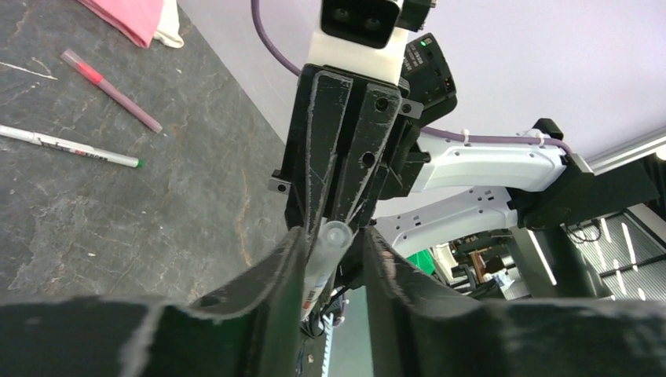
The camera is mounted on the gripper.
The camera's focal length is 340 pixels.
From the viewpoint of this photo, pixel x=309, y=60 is 8 in away.
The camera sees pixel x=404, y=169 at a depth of 13 in.
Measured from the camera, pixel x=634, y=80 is 26 in away.
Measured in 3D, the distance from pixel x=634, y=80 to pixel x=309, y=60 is 30 in.
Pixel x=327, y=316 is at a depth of 23 in.
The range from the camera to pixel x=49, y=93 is 13 in.
